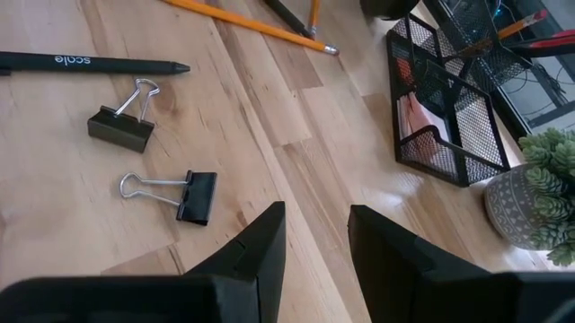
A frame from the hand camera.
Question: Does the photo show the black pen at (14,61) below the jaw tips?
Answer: no

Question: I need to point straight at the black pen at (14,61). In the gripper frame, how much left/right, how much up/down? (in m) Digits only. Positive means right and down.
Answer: (-0.172, -0.051)

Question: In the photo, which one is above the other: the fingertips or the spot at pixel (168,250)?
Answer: the fingertips

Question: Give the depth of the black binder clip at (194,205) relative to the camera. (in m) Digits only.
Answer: 0.183

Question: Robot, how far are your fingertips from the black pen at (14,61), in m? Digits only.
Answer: 0.197

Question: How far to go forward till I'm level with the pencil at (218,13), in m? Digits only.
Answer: 0.194

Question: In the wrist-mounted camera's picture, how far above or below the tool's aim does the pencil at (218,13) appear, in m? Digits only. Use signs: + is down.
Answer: -0.089

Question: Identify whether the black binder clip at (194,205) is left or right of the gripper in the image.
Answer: left

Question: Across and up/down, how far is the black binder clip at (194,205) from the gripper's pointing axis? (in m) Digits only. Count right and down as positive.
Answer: (-0.073, 0.035)

